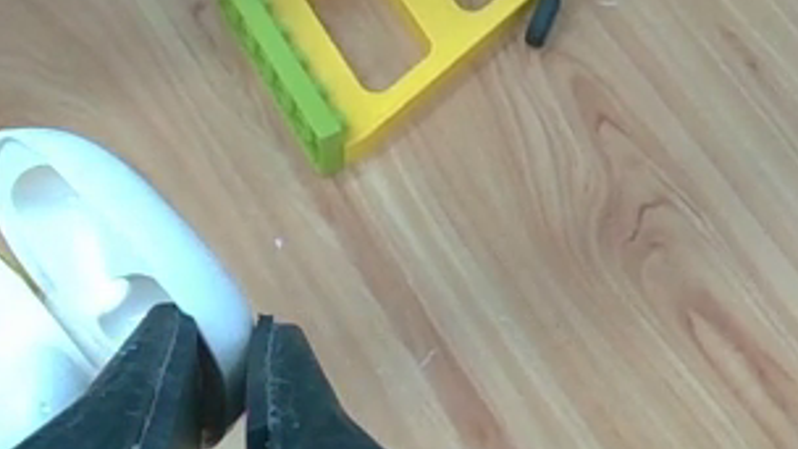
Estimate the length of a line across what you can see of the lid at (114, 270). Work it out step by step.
Physical size ≈ 2.2 cm
Endpoints: (59, 320), (176, 215)
Size in pixels = √((176 − 59)² + (320 − 215)²) = 157 px
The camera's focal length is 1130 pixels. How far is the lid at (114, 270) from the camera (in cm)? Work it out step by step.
Distance = focal length × physical size ÷ size in pixels = 1130 × 2.2 ÷ 157 = 15.8 cm
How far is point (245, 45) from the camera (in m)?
0.467
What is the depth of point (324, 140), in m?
0.425
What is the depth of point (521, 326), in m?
0.416
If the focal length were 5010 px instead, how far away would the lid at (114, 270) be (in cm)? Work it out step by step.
Distance = focal length × physical size ÷ size in pixels = 5010 × 2.2 ÷ 157 = 70.2 cm
